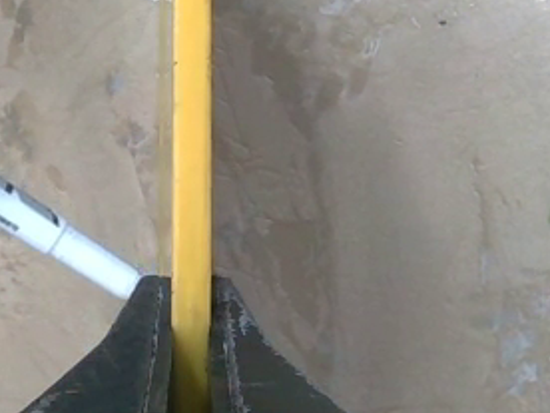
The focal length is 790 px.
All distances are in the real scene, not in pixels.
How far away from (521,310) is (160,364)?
0.681ft

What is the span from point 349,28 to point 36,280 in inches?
6.77

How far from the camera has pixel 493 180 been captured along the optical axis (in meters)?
0.28

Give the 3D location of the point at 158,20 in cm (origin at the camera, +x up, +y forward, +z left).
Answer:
(7.8, 32.8, 5.0)

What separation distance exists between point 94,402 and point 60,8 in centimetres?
29.4

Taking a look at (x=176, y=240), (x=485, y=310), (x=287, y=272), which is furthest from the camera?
(x=287, y=272)

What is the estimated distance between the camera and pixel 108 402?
0.08 m

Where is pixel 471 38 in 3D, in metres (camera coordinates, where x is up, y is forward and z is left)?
(0.060, 0.289, -0.070)

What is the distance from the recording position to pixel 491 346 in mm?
281

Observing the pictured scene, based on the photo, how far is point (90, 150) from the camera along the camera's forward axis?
0.34m

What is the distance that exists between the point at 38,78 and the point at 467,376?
219 millimetres

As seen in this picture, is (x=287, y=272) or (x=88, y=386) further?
(x=287, y=272)

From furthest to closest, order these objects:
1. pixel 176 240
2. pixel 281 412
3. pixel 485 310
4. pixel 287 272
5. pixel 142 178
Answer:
1. pixel 142 178
2. pixel 287 272
3. pixel 485 310
4. pixel 176 240
5. pixel 281 412

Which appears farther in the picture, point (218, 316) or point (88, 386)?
point (218, 316)

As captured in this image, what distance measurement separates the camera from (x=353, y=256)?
11.71 inches

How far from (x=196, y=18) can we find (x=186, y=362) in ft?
0.16

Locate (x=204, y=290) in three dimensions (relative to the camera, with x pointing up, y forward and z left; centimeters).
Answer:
(-1.2, 11.2, 1.0)

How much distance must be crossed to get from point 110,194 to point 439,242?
13.7cm

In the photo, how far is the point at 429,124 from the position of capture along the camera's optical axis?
29.2 centimetres

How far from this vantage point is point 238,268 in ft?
1.02

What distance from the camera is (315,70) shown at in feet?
1.00

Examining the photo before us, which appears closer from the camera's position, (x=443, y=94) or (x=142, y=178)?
(x=443, y=94)

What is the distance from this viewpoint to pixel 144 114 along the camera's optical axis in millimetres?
329
